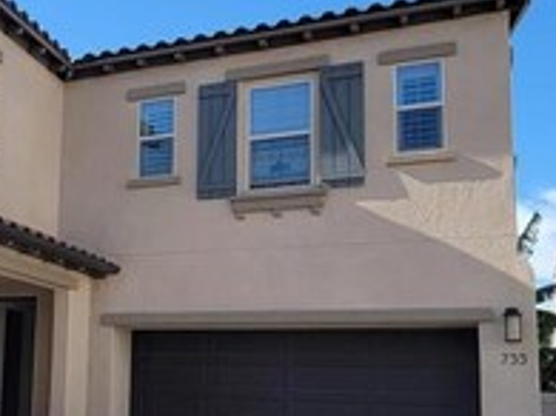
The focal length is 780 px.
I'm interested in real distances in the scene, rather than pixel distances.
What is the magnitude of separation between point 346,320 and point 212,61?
4.53 meters

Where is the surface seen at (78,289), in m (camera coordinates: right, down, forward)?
(-3.09, 1.24, 11.58)

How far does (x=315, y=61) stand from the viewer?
12075mm

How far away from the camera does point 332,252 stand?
1145 centimetres

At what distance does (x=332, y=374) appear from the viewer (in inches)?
453

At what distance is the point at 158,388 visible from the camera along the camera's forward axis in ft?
39.4

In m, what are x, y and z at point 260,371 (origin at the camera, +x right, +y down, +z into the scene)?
(-0.30, 2.48, 11.71)

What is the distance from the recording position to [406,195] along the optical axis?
11.4 meters

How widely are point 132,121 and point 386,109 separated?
12.9 ft

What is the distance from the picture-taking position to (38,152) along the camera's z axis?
39.9 feet

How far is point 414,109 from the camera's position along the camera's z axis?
11.7m

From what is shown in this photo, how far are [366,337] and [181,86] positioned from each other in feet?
15.8

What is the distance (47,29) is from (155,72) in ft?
6.13

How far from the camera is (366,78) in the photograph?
1191cm

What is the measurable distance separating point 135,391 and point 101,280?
6.16 feet

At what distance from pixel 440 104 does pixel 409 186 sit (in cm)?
122

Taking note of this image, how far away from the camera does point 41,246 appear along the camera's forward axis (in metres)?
9.90

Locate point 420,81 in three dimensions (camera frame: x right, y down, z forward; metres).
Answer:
(1.88, -1.75, 11.83)
